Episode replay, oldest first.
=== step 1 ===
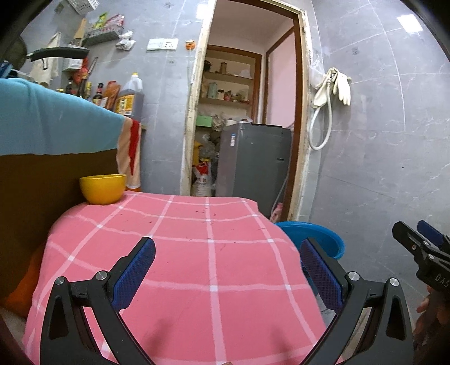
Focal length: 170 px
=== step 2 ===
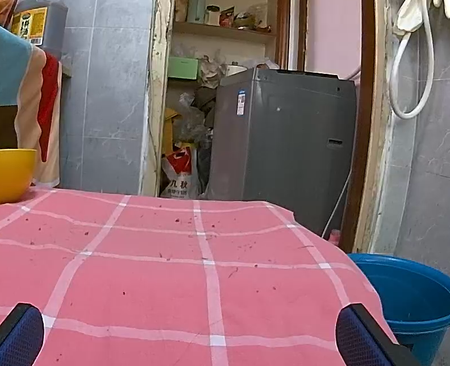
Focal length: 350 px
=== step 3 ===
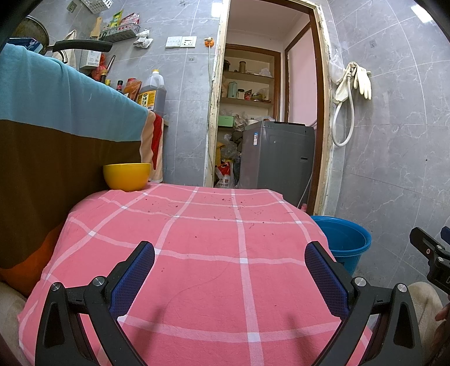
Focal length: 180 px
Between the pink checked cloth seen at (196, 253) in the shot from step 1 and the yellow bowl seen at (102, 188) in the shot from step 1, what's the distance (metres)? 0.274 m
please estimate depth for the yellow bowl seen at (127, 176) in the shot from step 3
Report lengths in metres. 0.378 m
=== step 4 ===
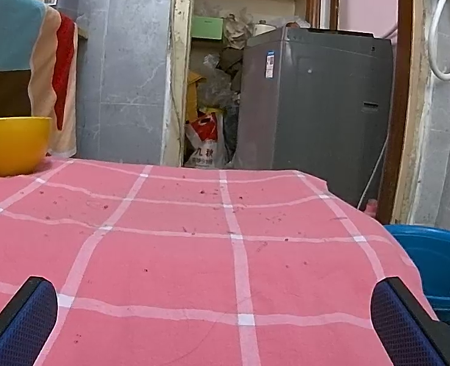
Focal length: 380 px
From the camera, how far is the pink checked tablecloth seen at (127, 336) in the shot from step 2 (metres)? 0.182 m
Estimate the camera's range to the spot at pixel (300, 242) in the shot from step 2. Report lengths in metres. 0.354 m
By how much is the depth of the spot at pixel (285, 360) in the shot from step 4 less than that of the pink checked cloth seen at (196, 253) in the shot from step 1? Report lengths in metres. 0.072 m
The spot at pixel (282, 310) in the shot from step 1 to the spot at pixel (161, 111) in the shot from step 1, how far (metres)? 0.909 m
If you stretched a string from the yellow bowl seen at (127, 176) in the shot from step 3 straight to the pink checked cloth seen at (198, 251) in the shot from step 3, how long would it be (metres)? 0.282 m
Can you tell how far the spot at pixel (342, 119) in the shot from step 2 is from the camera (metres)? 1.421 m
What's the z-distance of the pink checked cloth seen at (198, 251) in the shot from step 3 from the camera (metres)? 0.202 m
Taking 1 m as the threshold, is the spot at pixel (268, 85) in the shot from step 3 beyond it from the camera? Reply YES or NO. YES
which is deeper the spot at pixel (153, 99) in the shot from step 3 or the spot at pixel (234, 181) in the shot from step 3 The spot at pixel (234, 181) in the shot from step 3
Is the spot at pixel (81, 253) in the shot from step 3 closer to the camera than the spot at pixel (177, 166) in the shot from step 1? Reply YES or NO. YES
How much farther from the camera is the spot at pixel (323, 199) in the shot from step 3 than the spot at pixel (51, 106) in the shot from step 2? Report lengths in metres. 0.360 m
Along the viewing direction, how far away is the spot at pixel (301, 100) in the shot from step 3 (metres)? 1.588 m
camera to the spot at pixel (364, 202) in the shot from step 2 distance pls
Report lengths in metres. 1.102 m
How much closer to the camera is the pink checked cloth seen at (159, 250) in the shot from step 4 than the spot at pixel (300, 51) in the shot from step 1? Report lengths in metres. 0.610 m
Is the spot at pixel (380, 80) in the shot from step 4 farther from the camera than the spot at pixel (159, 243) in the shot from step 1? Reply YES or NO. YES
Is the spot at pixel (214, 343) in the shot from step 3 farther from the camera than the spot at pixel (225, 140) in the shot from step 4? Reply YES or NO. NO
